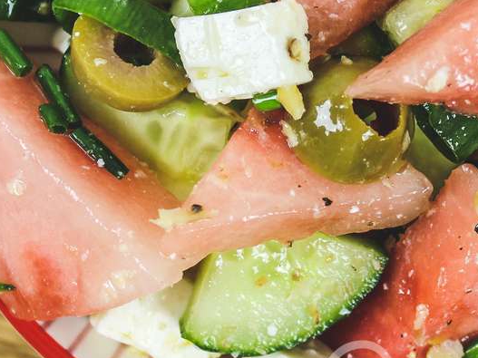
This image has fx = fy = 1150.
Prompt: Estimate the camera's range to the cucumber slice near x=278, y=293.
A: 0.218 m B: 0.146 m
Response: A

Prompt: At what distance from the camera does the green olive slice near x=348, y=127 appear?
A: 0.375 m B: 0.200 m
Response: B

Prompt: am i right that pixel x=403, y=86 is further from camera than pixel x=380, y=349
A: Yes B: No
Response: B

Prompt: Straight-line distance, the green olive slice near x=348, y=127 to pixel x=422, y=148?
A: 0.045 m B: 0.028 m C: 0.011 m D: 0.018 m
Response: B

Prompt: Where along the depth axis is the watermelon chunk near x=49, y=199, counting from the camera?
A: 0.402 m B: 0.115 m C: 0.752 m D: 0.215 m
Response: D

